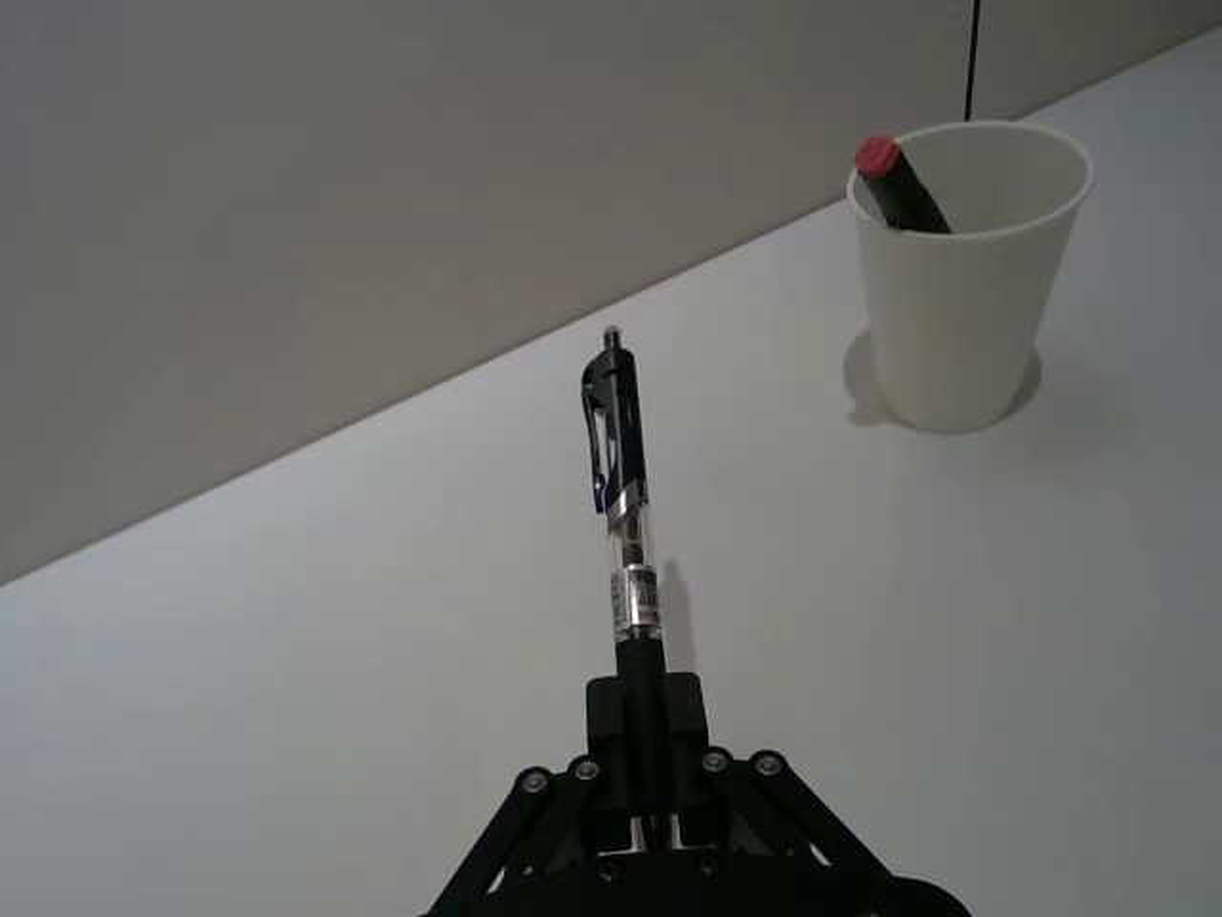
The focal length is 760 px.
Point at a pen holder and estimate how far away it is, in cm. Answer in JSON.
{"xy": [957, 300], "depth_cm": 27.8}
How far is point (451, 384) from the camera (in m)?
0.443
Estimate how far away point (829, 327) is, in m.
0.407
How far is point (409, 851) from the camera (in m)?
0.268
